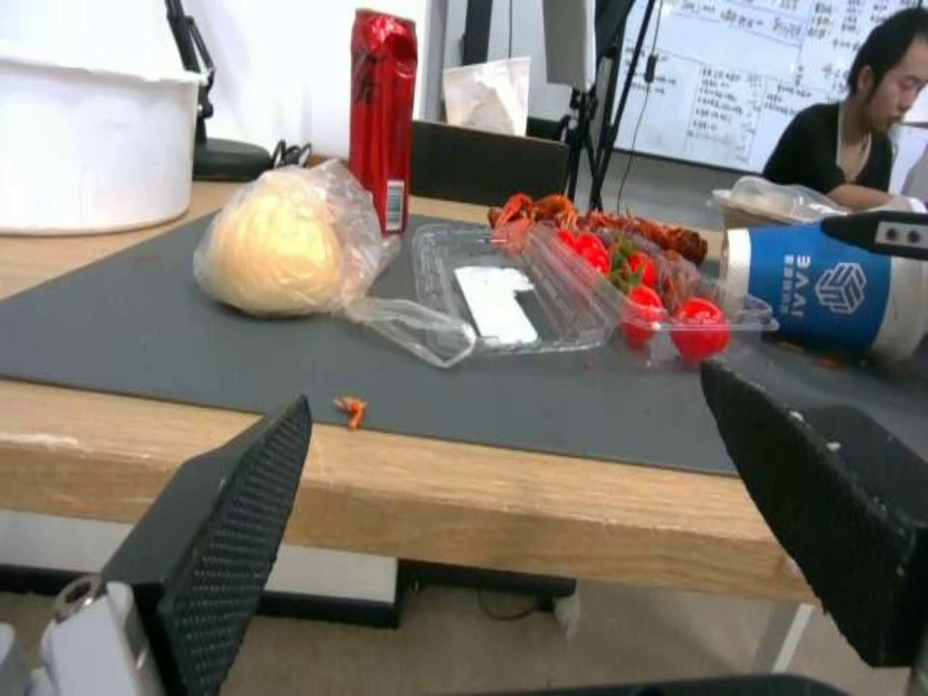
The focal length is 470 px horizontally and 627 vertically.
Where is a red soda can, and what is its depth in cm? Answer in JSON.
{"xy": [385, 49], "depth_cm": 38.3}
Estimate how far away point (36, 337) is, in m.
0.22
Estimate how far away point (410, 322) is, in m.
0.25
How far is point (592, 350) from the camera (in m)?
0.28
